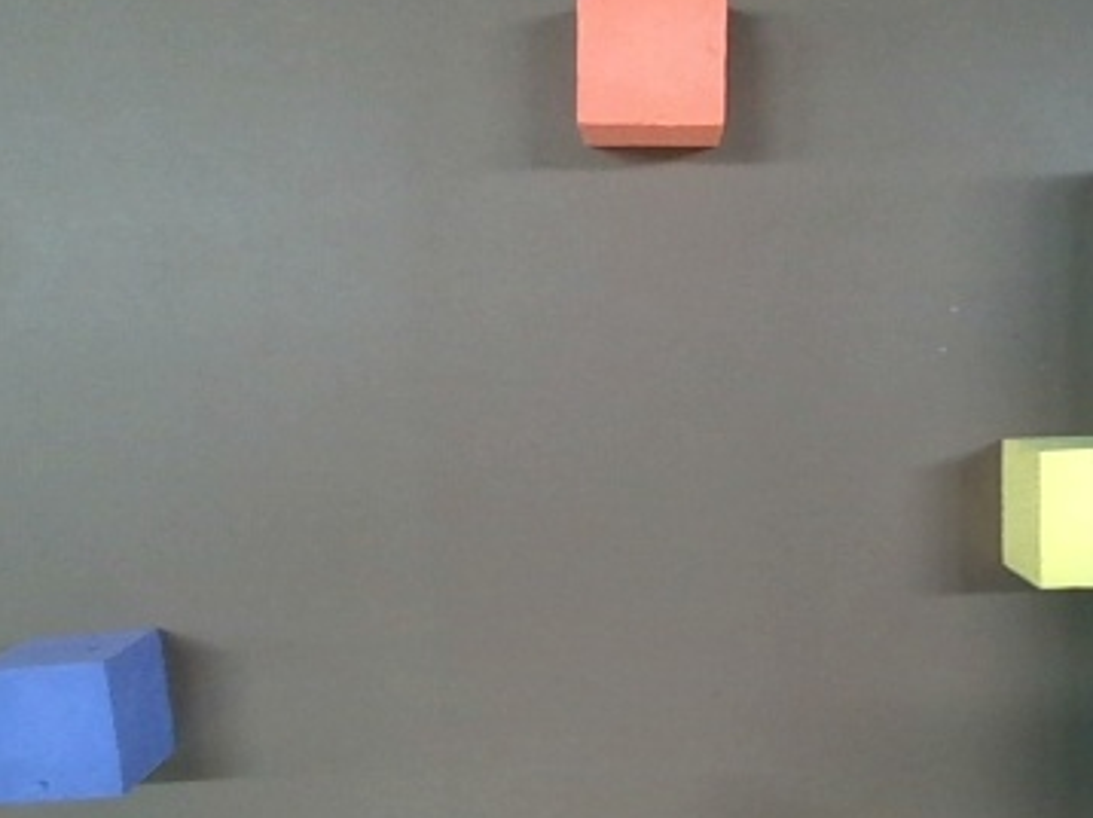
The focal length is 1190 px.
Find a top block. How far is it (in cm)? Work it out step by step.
Pixel: (648, 22)
Edge pixels: (578, 57), (725, 57)
Span in the image = 725 - 578 = 147 px
Real span: about 5.8 cm
Distance from the camera = focal length * real span / span in the image = 1190 * 5.8 / 147 = 47.0 cm
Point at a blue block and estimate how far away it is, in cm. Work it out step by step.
Pixel: (71, 718)
Edge pixels: (60, 640), (79, 798)
Span in the image = sqrt((79 - 60)^2 + (798 - 640)^2) = 159 px
Real span: about 7.0 cm
Distance from the camera = focal length * real span / span in the image = 1190 * 7.0 / 159 = 52.4 cm
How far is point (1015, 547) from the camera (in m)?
0.539
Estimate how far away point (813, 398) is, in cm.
54.7
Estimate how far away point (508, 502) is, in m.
0.551
